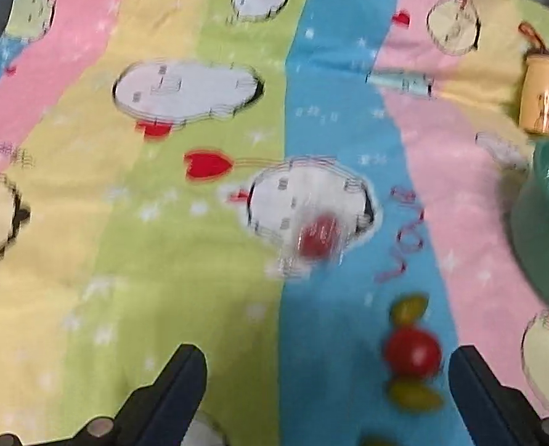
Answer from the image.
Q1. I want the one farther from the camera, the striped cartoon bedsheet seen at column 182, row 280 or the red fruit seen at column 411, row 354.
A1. The striped cartoon bedsheet.

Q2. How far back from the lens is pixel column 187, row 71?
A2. About 416 millimetres.

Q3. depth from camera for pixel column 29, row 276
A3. About 208 millimetres.

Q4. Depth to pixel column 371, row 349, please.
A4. About 209 millimetres.

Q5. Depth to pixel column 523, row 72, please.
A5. About 471 millimetres.

